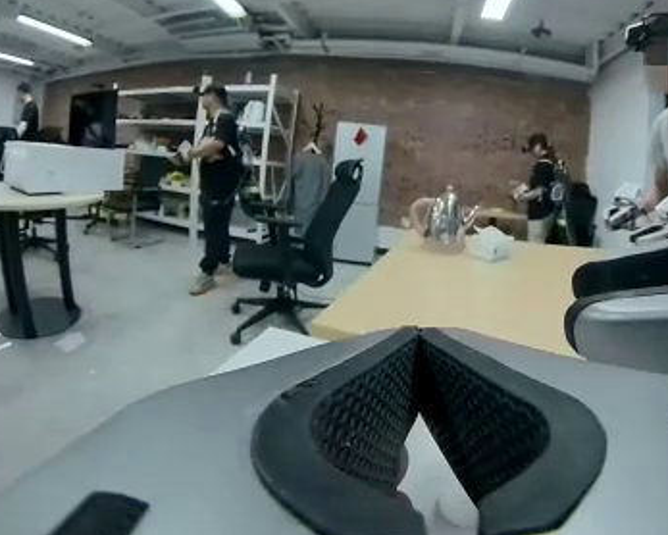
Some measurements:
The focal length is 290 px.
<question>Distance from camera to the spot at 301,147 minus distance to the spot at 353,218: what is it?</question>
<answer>0.5 m more distance.</answer>
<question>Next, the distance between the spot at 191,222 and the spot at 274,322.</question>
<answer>They're about 2.2 m apart.</answer>
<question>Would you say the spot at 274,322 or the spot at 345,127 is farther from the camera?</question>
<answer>The more distant is the spot at 345,127.</answer>
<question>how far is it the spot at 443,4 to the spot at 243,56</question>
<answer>About 2.8 m apart.</answer>
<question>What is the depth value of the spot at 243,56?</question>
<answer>Somewhere near 3.4 m.</answer>
